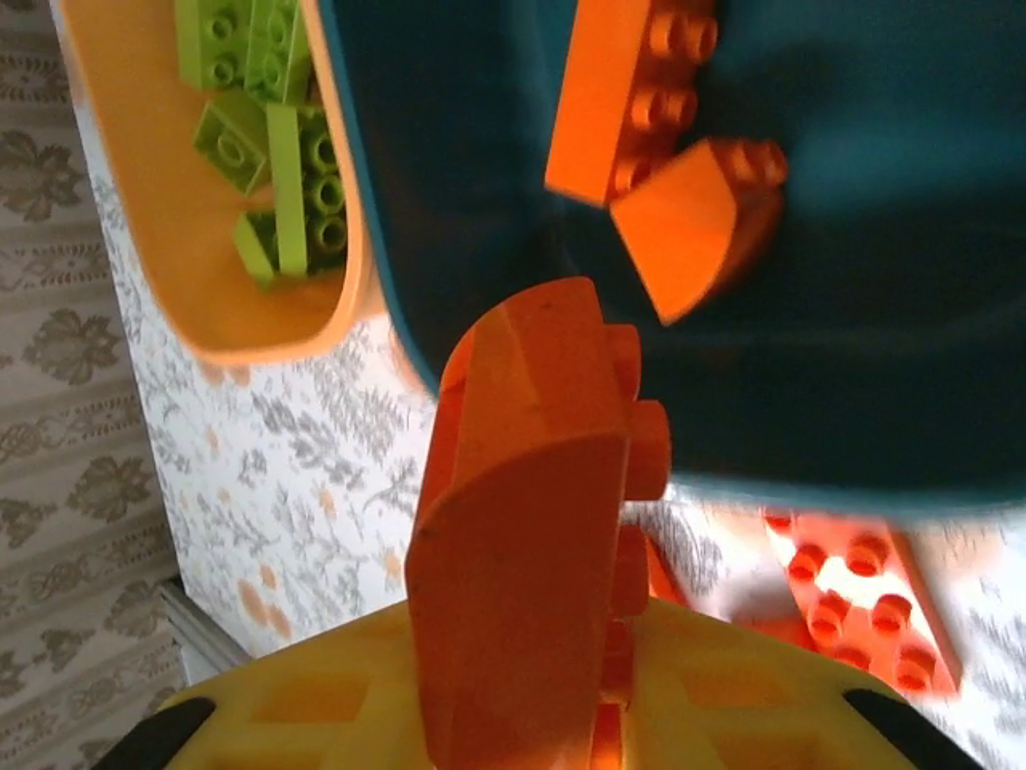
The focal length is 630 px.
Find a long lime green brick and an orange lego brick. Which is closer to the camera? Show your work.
Long lime green brick: pixel (212, 28), depth ≈ 24.6 cm
Orange lego brick: pixel (629, 103), depth ≈ 14.4 cm
Depths: 14.4 < 24.6
Closer to the camera: orange lego brick
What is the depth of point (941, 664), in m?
0.157
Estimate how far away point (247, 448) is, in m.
0.412
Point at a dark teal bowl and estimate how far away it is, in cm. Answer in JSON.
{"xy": [853, 380], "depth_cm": 14.4}
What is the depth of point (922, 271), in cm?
14.0
